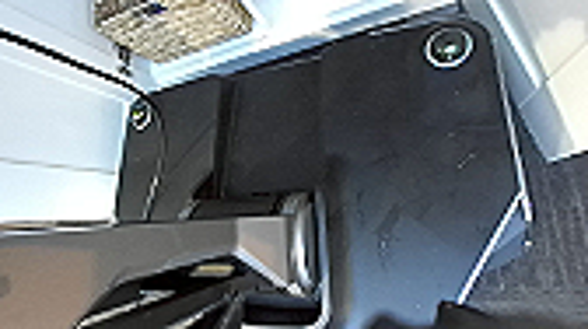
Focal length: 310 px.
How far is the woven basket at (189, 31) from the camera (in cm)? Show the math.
Real size ≈ 34.4 cm
Endpoints: (99, 31), (250, 31)
Size in the image = 250 − 99 = 151 px
Depth = focal length × real size / size in the image = 310 × 34.4 / 151 = 70.6 cm
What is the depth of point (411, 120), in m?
0.408
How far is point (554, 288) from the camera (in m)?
0.554
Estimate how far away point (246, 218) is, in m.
0.282
